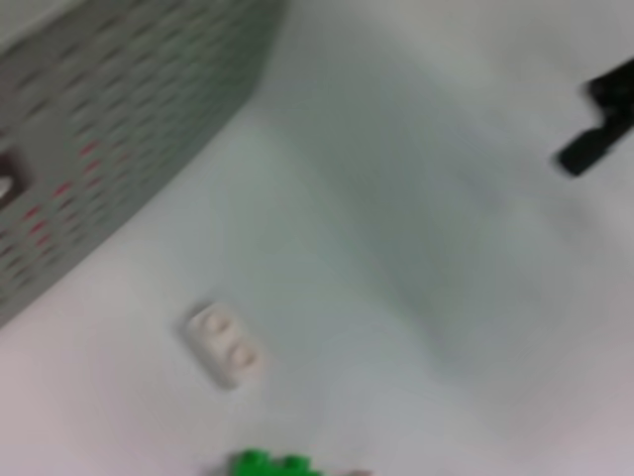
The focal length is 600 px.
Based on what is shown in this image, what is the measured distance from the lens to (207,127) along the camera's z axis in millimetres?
233

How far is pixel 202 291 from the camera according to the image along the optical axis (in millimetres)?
239

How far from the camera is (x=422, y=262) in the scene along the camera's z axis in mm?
272

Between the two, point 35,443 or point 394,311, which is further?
point 394,311

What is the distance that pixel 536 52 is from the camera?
0.348 m

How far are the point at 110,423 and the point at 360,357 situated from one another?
0.322 feet

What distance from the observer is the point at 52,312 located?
0.221 meters

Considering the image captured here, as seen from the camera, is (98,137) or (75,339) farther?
(75,339)

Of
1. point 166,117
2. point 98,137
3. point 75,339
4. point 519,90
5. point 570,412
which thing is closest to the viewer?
point 98,137

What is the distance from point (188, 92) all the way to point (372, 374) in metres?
0.133

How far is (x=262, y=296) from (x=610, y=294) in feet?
0.571

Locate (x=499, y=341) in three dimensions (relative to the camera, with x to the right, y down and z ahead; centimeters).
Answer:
(8.4, 4.4, 27.0)

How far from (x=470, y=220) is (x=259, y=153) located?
105mm

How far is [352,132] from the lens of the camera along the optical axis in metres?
0.286

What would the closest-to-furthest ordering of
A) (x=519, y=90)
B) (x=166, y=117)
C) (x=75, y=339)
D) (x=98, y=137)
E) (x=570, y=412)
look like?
(x=98, y=137) < (x=166, y=117) < (x=75, y=339) < (x=570, y=412) < (x=519, y=90)

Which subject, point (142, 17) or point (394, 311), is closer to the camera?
point (142, 17)

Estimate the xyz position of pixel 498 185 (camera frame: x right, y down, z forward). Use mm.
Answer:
(93, -28, 300)

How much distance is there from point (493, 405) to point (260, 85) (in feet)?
0.576

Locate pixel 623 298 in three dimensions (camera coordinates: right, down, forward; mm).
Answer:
(153, 28, 299)

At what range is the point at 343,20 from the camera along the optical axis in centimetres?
31.4

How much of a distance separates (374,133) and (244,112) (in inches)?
2.51

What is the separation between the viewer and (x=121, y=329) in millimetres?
225

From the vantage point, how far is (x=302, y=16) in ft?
1.004
